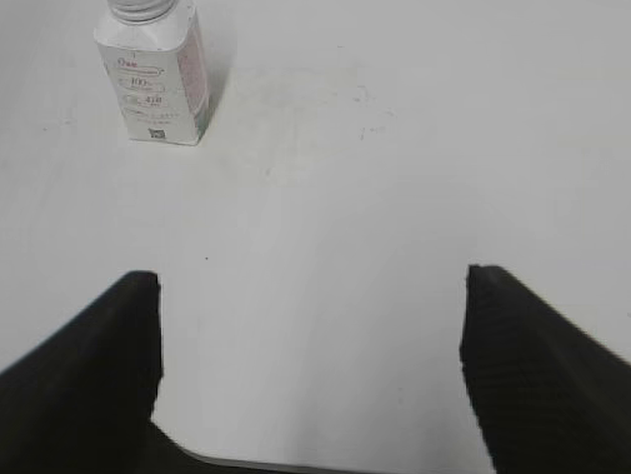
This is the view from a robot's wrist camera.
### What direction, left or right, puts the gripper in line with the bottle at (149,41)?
Pretty sure it's left.

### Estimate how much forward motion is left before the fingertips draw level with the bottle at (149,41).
About 11.0 in along the axis.

